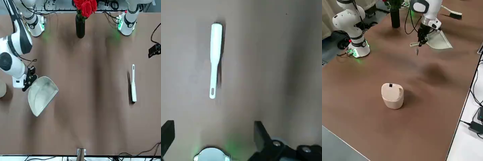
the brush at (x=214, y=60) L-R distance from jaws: left: 28 mm
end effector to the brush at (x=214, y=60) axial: 373 mm
